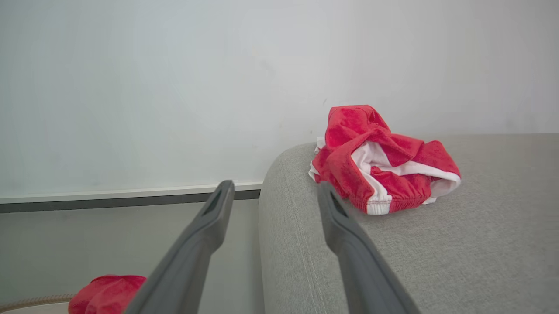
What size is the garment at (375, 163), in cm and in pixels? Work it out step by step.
Real span ≈ 13.8 cm
Opposite edges: (324, 137), (439, 196)
Apparent span = √((439 - 324)² + (196 - 137)²) = 129 px
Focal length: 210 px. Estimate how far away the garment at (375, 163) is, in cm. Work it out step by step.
Depth = focal length × real span / apparent span = 210 × 13.8 / 129 = 22.5 cm
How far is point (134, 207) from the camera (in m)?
0.703
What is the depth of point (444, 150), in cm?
21.3
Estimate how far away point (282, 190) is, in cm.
32.3
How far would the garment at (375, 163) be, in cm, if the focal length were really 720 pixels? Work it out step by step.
Depth = focal length × real span / apparent span = 720 × 13.8 / 129 = 77.0 cm
